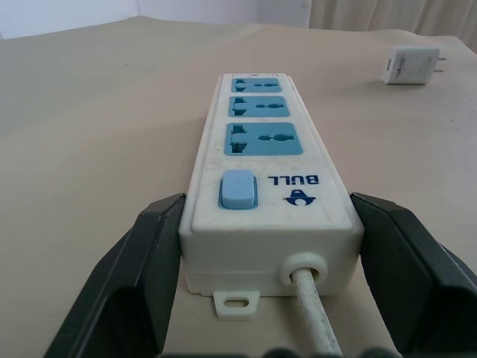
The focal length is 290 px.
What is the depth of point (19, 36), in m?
0.539
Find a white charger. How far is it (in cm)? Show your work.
Pixel: (410, 65)
Edges: (386, 65), (435, 65)
Apparent size = 435 - 386 = 49 px
True size ~ 5.0 cm
Distance from the camera = focal length * true size / apparent size = 290 * 5.0 / 49 = 29.6 cm
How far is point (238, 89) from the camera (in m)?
0.201
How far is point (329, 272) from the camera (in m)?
0.097
